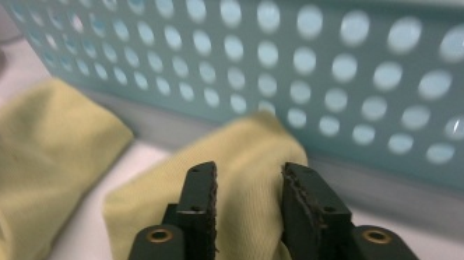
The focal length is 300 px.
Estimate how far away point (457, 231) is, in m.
0.124
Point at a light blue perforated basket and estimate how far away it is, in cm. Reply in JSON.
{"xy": [383, 77], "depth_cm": 10.8}
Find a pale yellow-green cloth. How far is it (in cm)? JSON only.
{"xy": [20, 164], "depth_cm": 13.4}
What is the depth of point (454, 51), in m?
0.092
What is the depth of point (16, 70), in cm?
23.2
